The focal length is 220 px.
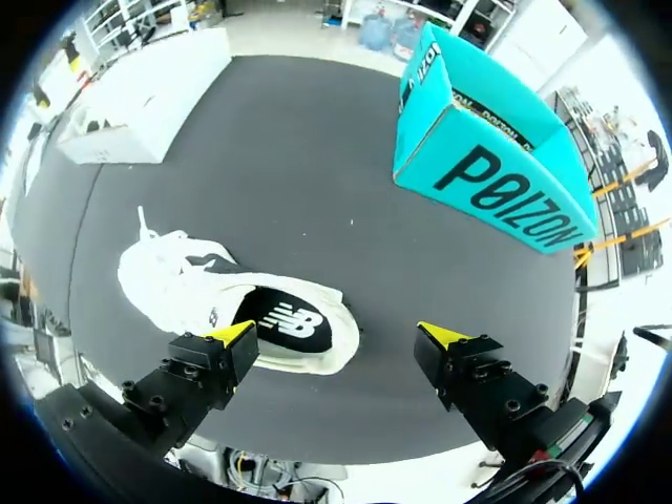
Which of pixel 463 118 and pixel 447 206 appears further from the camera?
pixel 447 206

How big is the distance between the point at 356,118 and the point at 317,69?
0.513ft

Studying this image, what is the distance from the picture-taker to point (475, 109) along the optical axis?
36.1 cm

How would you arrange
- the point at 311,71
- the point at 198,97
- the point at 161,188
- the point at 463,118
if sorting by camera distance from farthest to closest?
the point at 311,71
the point at 198,97
the point at 161,188
the point at 463,118

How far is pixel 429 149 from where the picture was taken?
0.210m

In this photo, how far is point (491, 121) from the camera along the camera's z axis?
0.367 m

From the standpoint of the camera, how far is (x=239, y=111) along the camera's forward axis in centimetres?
28.6

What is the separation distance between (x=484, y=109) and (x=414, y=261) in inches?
16.11

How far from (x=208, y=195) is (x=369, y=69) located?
394 millimetres

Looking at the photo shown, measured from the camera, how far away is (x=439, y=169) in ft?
0.770

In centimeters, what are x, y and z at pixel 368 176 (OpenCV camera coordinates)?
(4.1, -9.6, 29.1)

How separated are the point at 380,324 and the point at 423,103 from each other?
273mm

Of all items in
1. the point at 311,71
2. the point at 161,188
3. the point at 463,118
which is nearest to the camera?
the point at 463,118

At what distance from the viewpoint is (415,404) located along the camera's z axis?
0.241m

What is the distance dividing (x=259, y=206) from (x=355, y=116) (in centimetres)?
20.9

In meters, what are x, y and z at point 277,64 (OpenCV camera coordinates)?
(-0.121, -0.368, 0.322)

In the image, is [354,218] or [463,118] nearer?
[463,118]

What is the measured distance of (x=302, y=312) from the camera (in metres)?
0.211

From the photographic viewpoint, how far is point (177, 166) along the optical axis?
25.4cm

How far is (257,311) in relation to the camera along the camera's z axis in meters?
0.205

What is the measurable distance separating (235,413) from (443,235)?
1.230 ft

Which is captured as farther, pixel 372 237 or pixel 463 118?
pixel 372 237

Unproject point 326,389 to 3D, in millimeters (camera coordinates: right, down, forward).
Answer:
(-15, 172, 231)
